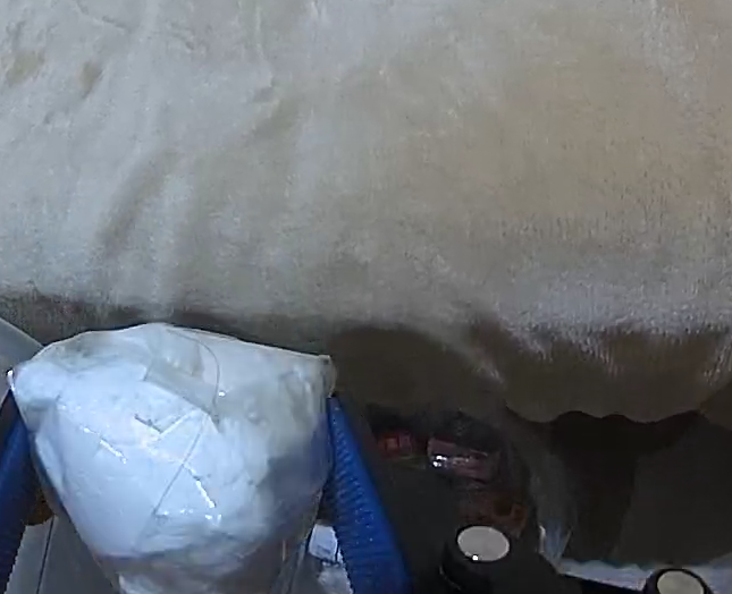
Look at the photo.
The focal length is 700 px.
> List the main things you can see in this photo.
Beige plush fabric, white plastic-wrapped bundle, blue gripper fingers, dark clutter
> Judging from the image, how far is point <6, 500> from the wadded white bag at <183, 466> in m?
The distance from point <6, 500> to the wadded white bag at <183, 466> is 0.026 meters.
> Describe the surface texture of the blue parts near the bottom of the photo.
They are covered in fine, closely spaced ridges.
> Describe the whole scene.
A gripper with blue fingers holds a crumpled white bundle in clear, shiny plastic at the lower left. Soft beige plush fabric fills the upper part of the view. Below its edge is a dark area with some reddish shiny items and two black objects with pale round tops.
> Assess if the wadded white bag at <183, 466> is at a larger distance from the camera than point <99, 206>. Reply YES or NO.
NO
